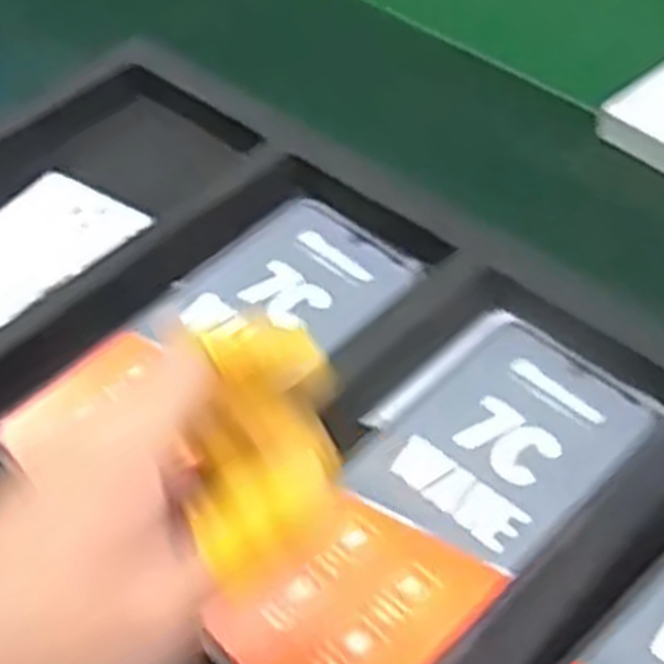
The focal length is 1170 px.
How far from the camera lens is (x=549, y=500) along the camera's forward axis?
0.395 m

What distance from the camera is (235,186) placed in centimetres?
51.6

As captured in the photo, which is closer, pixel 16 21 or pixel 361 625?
pixel 361 625

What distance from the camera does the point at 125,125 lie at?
587mm

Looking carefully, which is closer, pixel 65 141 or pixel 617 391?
pixel 617 391

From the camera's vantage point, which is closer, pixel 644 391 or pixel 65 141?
pixel 644 391

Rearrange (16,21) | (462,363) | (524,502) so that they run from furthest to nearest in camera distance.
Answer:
1. (16,21)
2. (462,363)
3. (524,502)

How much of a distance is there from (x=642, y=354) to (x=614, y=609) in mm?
107

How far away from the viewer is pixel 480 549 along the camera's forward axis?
38.7 centimetres

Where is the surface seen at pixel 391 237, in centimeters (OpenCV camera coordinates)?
(2.5, -4.0, 48.8)

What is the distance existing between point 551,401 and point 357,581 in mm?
96

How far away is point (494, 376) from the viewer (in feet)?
1.407

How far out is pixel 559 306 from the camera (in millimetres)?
449

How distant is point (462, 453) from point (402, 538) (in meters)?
0.039

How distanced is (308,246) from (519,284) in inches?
3.57

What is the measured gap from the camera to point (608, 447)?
15.92 inches

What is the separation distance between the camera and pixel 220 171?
52.7cm

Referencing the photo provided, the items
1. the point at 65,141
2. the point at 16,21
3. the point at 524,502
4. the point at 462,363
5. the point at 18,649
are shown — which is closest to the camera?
the point at 18,649

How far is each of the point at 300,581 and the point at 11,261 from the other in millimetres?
226

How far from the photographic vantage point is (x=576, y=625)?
362 millimetres

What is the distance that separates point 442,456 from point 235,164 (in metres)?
0.185

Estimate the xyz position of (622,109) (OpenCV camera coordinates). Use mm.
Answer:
(135, -103, 528)

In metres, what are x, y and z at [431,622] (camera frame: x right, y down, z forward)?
(0.032, 0.091, 0.374)
